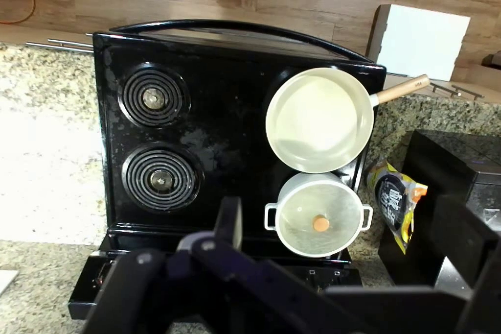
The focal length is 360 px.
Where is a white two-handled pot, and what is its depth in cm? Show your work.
Location: (319, 214)
Endpoints: (288, 248), (345, 185)
Size in pixels = sqrt((345 - 288)^2 + (248 - 185)^2) = 85 px
Actual size: about 23.9 cm
Distance = focal length * actual size / size in pixels = 360 * 23.9 / 85 = 101.2 cm
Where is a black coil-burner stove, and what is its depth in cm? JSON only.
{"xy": [186, 86], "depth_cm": 94.9}
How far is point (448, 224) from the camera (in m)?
0.148
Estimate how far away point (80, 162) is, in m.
1.079
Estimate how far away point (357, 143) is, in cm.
100.6
